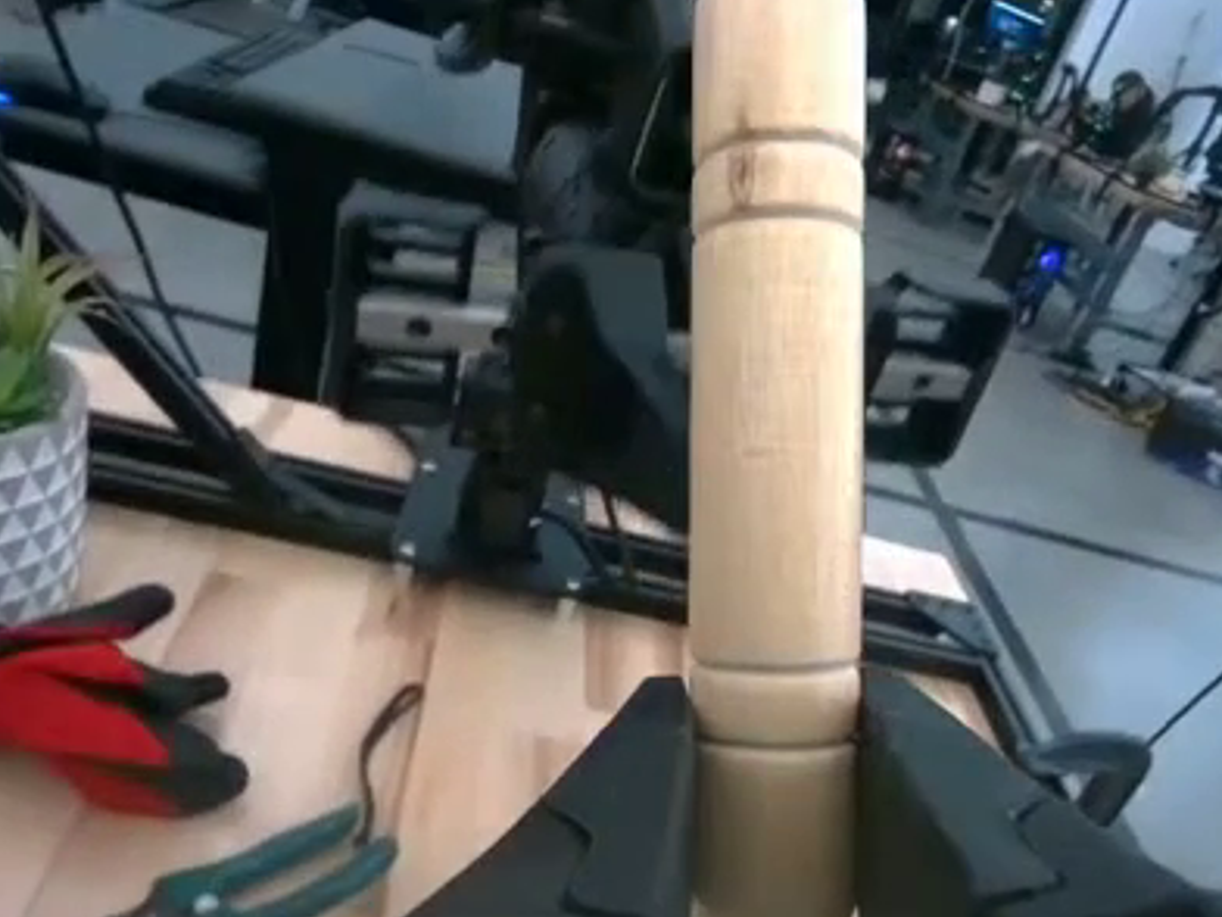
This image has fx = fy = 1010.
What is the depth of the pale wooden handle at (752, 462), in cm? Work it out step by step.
Actual size ≈ 1.7 cm
Opposite edges: (694, 462), (862, 463)
Apparent size = √((862 - 694)² + (463 - 462)²) = 168 px
Depth = focal length · actual size / apparent size = 1010 · 1.7 / 168 = 10.2 cm
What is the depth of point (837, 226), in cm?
9.9
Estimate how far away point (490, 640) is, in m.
0.624
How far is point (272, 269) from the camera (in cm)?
106.1
